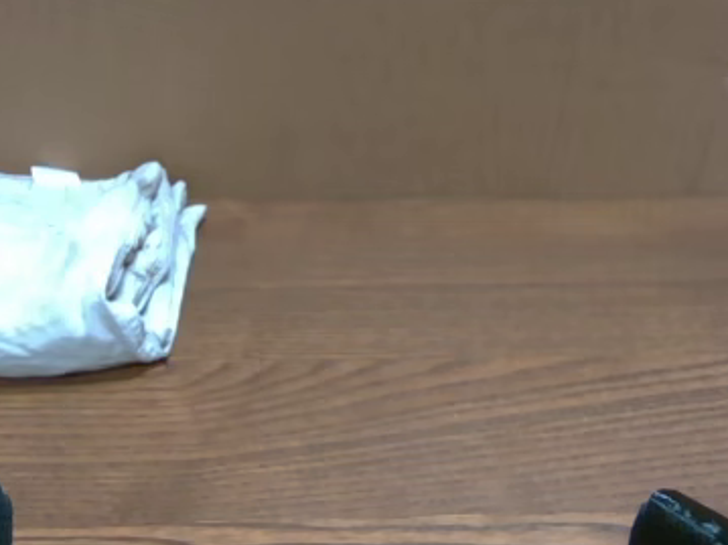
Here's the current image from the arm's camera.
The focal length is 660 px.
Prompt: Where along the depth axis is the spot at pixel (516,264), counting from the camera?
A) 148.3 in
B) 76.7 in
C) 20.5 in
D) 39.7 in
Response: C

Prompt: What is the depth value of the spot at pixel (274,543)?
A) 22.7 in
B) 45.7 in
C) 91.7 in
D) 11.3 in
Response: D

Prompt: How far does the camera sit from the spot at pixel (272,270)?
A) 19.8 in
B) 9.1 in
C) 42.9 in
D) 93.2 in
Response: A

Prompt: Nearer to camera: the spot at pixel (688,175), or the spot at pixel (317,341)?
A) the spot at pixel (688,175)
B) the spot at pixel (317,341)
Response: B

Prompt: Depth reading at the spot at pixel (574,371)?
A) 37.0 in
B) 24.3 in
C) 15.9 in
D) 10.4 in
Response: C

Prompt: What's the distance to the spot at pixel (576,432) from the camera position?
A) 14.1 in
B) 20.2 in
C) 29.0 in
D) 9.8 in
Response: A

